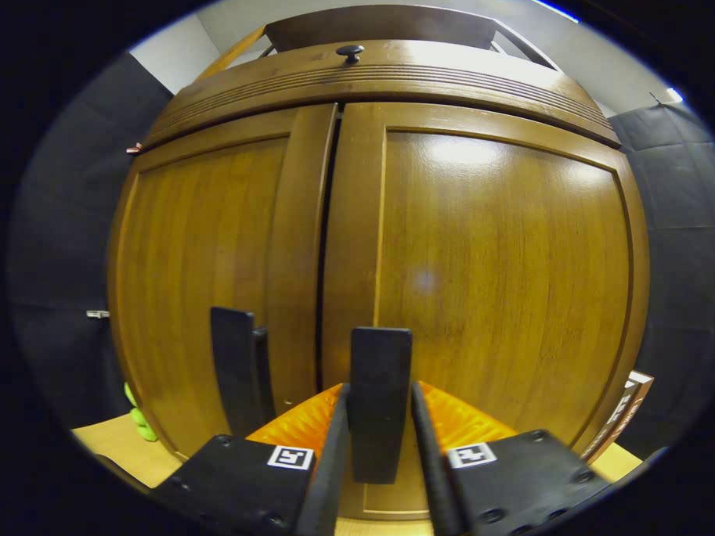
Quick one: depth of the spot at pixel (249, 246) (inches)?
6.4 inches

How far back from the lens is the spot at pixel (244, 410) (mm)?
119 millimeters

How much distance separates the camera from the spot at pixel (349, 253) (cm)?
15.2 centimeters

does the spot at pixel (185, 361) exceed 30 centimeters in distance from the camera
no

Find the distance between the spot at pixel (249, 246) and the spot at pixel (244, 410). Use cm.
12.3 centimeters

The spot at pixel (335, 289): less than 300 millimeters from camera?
yes

